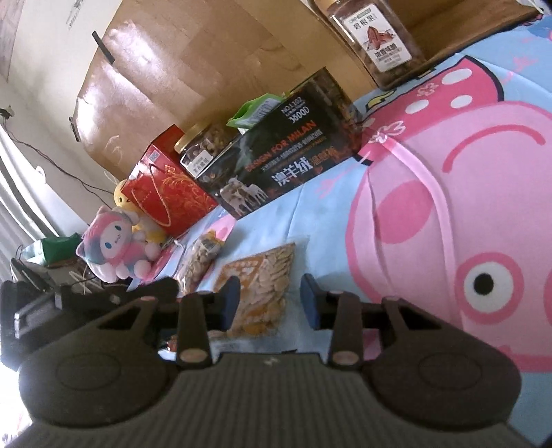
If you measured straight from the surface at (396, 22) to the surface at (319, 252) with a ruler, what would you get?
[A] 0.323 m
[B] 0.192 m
A
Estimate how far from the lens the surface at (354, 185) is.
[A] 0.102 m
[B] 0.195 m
B
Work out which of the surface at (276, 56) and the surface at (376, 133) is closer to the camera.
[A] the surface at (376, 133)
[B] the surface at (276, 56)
A
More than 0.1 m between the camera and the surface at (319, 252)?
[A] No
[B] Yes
B
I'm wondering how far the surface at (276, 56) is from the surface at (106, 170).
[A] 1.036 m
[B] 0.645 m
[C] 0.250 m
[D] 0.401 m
B
